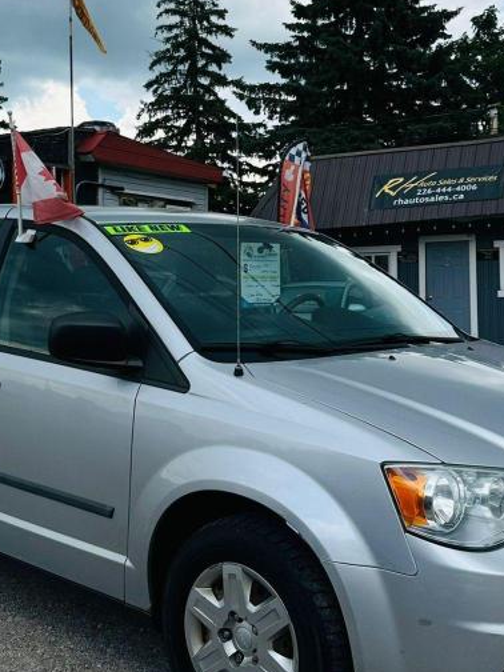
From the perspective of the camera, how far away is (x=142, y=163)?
51.1 ft

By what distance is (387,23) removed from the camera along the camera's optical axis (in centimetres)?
3326

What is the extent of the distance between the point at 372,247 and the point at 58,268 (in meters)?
16.6

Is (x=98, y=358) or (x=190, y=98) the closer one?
(x=98, y=358)

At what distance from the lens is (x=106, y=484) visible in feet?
10.3

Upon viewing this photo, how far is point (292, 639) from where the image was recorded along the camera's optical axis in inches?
104

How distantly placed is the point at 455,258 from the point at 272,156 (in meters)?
18.2

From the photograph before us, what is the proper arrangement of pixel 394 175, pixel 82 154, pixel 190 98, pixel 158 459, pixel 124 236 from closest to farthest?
pixel 158 459, pixel 124 236, pixel 82 154, pixel 394 175, pixel 190 98

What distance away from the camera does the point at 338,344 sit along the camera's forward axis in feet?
11.0

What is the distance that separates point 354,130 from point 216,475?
3140 centimetres

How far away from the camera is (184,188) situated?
17.3 metres

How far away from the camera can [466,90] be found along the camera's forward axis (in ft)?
111

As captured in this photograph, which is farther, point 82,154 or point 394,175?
point 394,175

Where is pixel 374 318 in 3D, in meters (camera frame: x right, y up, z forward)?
(0.50, 0.08, 3.74)

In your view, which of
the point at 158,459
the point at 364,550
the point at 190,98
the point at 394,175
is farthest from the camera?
the point at 190,98

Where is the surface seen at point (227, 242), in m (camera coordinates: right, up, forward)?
(-0.10, 0.39, 3.73)

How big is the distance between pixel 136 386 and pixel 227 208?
34.9m

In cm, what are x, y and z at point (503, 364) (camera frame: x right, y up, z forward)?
(95, -11, 346)

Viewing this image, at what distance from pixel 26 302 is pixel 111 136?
11724 millimetres

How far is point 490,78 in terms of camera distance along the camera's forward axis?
41647mm

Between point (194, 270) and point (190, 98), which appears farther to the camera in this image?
point (190, 98)

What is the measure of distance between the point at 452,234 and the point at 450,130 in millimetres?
16000

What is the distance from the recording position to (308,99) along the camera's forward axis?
112ft
